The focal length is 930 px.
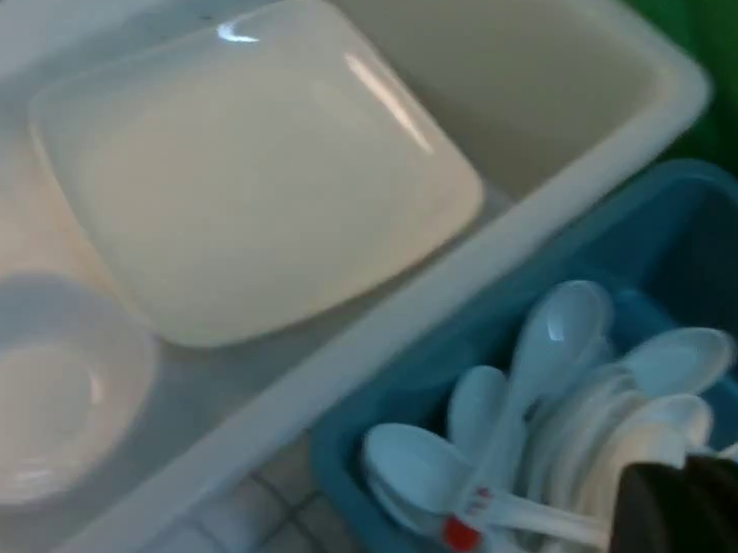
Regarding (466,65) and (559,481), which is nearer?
(559,481)

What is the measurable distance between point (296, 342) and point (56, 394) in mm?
136

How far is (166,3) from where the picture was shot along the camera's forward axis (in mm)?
675

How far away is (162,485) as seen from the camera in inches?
13.74

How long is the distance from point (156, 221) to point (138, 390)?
0.136m

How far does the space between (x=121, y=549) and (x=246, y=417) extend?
6.9cm

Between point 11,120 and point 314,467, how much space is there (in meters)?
0.333

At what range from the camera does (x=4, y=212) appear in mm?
562

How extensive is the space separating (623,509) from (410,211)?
50.0 cm

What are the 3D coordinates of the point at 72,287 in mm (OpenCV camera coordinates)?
(-163, 6, 507)

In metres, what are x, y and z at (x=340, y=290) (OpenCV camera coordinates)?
(-0.017, 0.009, 0.560)

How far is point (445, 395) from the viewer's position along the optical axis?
1.628ft

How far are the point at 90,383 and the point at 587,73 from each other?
1.068 ft

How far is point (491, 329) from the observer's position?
0.486 meters

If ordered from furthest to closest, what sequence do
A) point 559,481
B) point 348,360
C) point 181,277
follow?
point 181,277 > point 559,481 > point 348,360

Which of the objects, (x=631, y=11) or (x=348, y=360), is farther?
(x=631, y=11)

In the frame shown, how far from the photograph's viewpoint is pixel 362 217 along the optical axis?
59.4 cm

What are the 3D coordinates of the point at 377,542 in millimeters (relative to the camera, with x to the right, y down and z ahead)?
(4, 117, 405)

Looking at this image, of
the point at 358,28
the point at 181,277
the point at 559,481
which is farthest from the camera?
the point at 358,28

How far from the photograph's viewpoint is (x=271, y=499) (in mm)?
490

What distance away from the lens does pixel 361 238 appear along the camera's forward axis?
585 mm

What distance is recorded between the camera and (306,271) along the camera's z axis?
1.861ft
